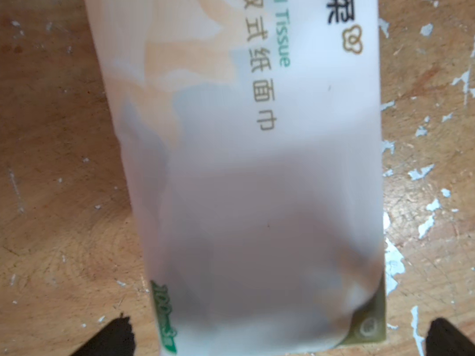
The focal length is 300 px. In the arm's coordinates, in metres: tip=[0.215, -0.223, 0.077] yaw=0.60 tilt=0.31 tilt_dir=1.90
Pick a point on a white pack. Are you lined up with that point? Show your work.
White pack: pixel (237, 32)
Where the gripper would land: (273, 314)
Gap right in the image ≈ -0.011 m
Gap up in the image ≈ 0.087 m
Image right, in the arm's axes = (cos(yaw), sin(yaw)) = (cos(0.60), sin(0.60)) = (0.825, 0.565)
Image up, in the arm's axes = (-sin(yaw), cos(yaw)) = (-0.565, 0.825)
Move = gap right · image right + gap up · image up = -0.011 · (0.825, 0.565) + 0.087 · (-0.565, 0.825) = (-0.058, 0.066) m
Target = tip + move = (0.215, -0.223) + (-0.058, 0.066) = (0.157, -0.157) m
Distance to move = √((-0.058)² + 0.066²) = 0.088 m
Lined up (within 0.02 m)? 0.088 ≥ 0.02, so no
